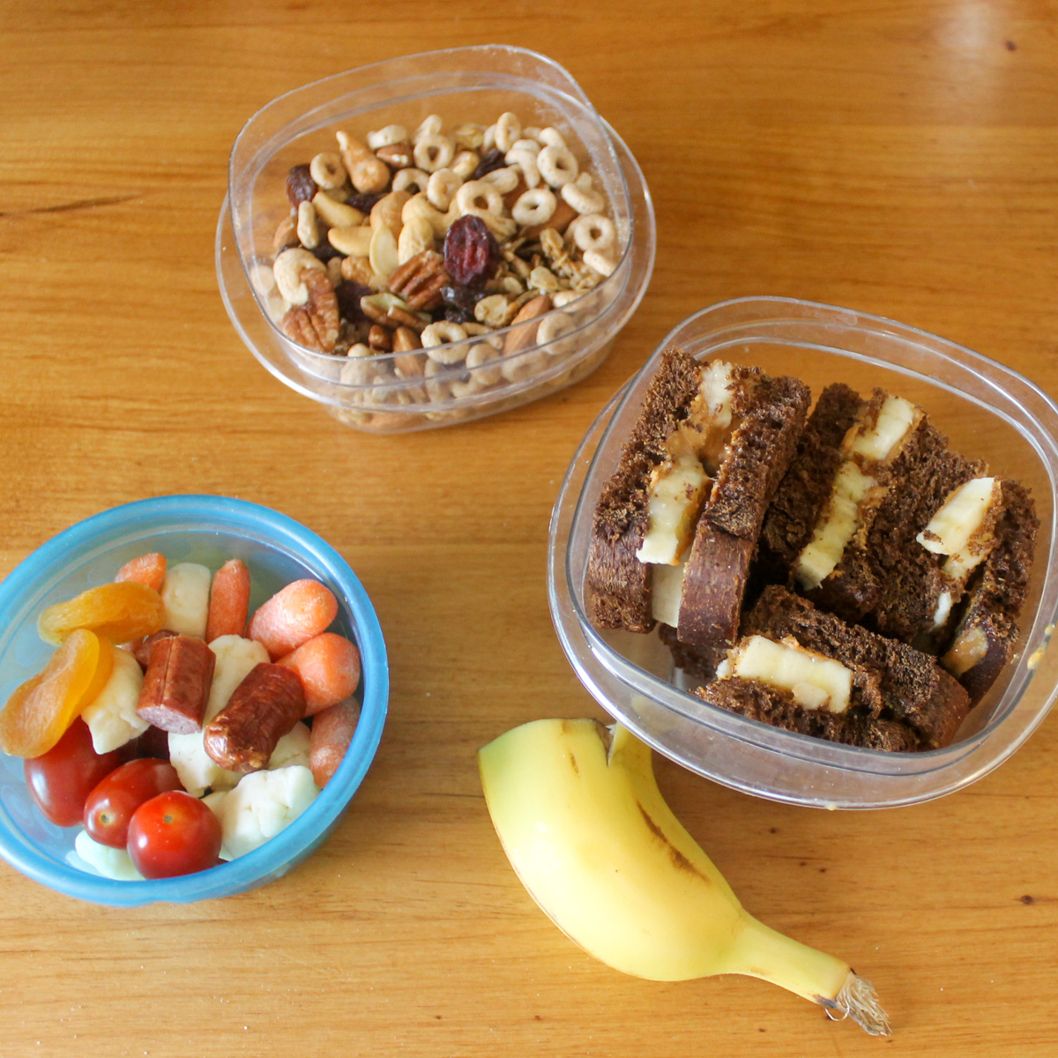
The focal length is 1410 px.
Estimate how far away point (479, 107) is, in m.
0.479
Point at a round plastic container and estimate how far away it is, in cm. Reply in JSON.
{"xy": [406, 108], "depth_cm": 47.7}
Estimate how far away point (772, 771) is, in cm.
35.4
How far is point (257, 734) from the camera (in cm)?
35.1
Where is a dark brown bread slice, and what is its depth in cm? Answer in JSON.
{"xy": [631, 502], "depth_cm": 36.7}
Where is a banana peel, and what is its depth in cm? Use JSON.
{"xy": [637, 868], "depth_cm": 35.7}
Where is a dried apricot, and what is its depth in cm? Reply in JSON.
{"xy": [106, 614], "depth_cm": 36.1}
